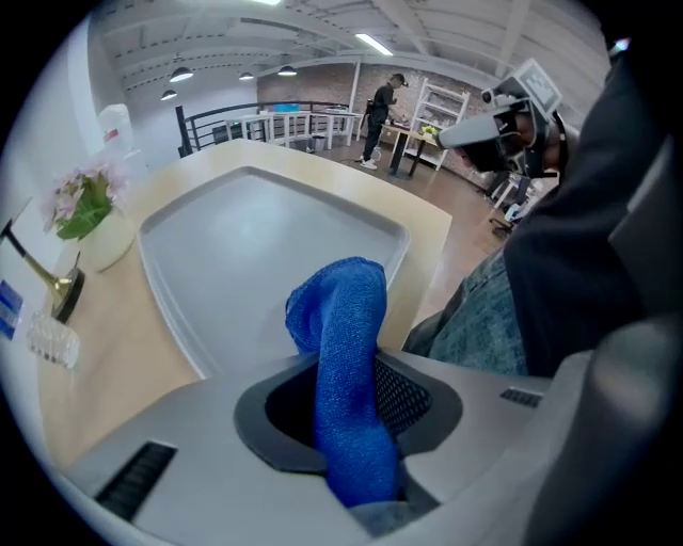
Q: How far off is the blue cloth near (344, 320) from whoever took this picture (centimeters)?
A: 9.8
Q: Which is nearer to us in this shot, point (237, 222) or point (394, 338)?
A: point (394, 338)
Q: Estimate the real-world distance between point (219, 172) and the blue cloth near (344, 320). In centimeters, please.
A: 50.2
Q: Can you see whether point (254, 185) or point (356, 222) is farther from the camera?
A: point (254, 185)
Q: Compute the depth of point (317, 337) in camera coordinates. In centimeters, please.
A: 10.9
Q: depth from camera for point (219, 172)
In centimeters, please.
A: 33.0
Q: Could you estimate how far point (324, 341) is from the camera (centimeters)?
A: 9.3
